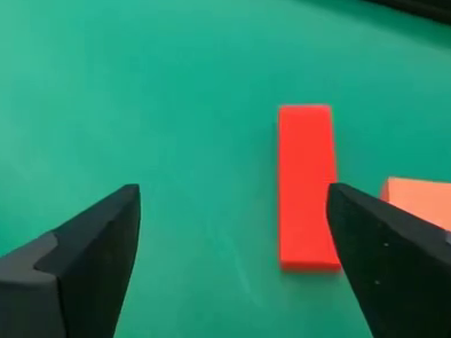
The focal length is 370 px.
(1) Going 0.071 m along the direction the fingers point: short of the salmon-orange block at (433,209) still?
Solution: Nope.
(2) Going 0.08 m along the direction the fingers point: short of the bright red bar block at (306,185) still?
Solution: Nope.
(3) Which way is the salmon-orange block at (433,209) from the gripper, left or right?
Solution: right
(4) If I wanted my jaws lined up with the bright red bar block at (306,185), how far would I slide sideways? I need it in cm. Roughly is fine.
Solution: right 4
